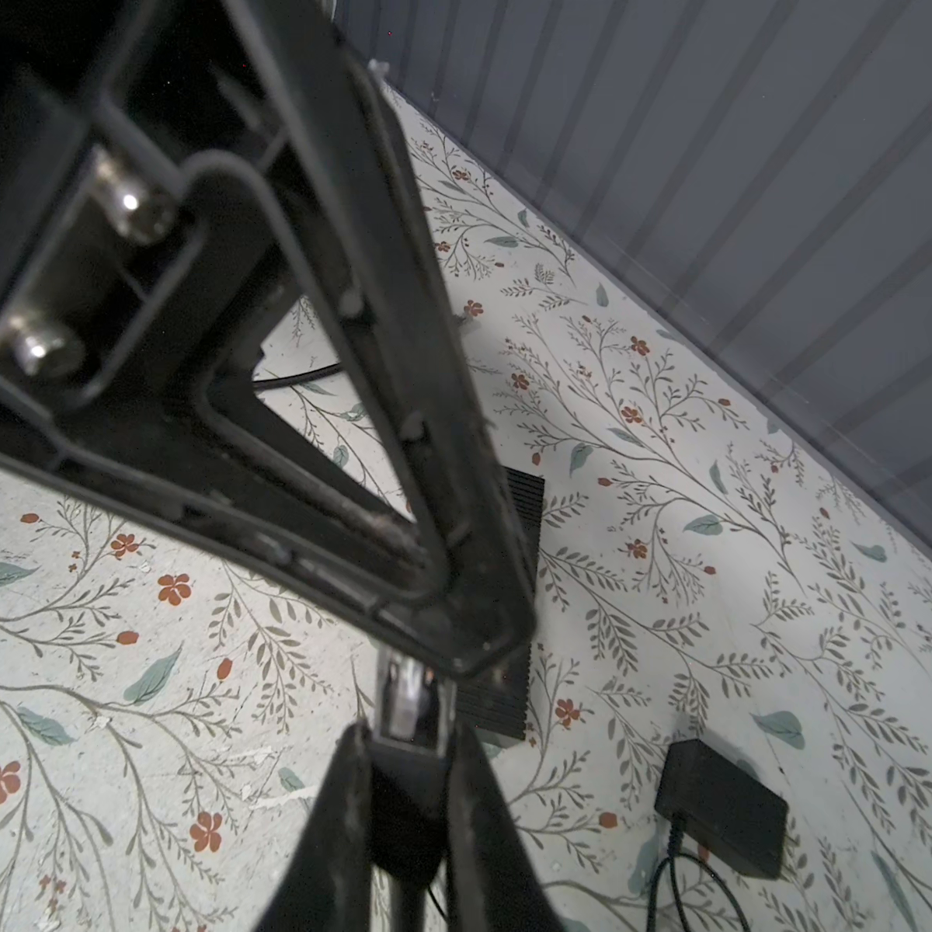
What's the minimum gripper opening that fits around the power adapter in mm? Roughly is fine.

39

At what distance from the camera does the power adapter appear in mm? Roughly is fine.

249

